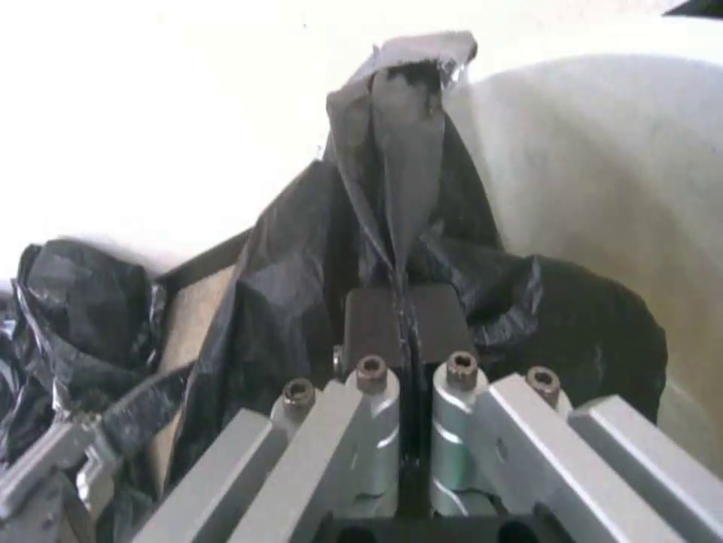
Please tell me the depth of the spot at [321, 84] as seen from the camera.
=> approx. 45.9 centimeters
